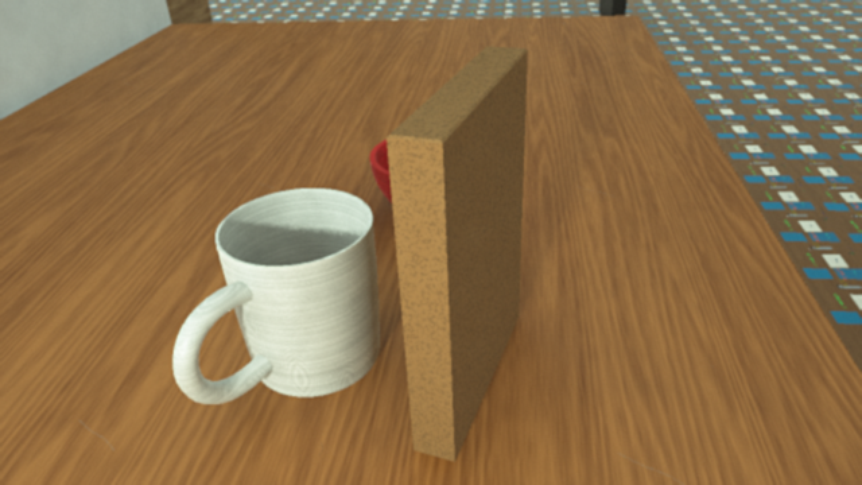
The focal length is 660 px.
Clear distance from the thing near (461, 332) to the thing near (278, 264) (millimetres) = 37
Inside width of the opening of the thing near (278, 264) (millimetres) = 69
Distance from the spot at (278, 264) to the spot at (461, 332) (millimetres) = 133
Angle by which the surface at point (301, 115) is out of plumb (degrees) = 90
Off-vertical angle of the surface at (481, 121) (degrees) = 0
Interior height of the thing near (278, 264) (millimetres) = 72
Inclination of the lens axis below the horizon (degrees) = 32
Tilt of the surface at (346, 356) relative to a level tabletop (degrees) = 86
